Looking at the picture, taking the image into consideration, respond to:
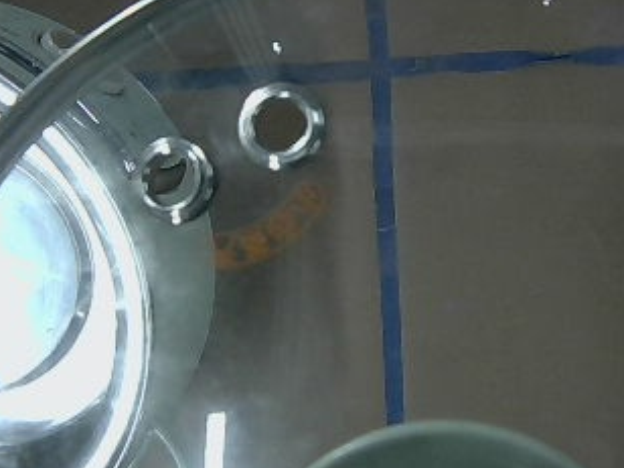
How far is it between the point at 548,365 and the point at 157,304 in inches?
8.82

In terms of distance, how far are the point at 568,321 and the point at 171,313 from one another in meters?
0.218

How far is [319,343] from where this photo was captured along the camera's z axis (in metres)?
0.506

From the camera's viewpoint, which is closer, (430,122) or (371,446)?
(371,446)

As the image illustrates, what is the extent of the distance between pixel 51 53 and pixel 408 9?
0.172m

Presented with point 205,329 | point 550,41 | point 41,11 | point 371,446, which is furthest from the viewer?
point 41,11

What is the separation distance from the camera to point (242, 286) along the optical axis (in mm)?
495

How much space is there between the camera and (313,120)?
0.462 m

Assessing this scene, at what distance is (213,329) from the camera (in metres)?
0.467

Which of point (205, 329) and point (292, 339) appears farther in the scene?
point (292, 339)

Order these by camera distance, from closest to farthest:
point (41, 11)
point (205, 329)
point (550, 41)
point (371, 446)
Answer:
point (371, 446)
point (205, 329)
point (550, 41)
point (41, 11)

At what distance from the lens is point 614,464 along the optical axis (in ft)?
1.668

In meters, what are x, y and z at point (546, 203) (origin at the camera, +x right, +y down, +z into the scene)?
(0.121, -0.016, 0.482)

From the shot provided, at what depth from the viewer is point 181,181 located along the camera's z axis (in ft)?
1.238

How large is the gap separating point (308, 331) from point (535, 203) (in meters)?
0.137

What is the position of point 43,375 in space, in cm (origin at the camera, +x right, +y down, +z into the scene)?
(-13.2, 7.0, 47.6)

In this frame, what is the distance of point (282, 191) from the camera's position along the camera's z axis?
47.9cm

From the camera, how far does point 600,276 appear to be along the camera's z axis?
19.22 inches

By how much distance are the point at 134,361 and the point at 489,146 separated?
207mm

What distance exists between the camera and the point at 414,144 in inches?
18.77

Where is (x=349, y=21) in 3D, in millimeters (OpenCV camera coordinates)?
(18, -105, 462)

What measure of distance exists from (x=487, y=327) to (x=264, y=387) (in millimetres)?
123

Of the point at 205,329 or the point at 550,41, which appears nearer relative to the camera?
the point at 205,329
